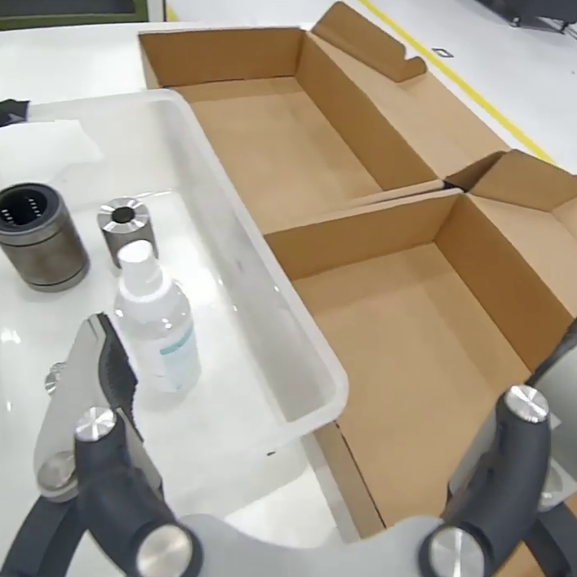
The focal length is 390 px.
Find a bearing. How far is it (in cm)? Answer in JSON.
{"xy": [33, 238], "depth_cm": 26.4}
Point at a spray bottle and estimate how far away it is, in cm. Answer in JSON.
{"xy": [155, 323], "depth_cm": 20.9}
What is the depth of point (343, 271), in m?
0.375
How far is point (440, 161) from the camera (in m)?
0.417
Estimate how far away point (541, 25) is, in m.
3.392
